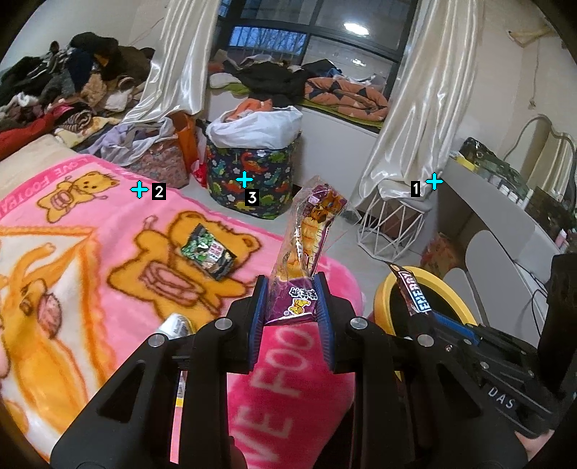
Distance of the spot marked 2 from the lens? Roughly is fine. 38 centimeters
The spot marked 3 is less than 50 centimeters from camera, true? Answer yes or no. No
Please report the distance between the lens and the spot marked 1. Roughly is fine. 102 centimeters
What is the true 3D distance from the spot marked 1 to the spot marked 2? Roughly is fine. 130 centimeters
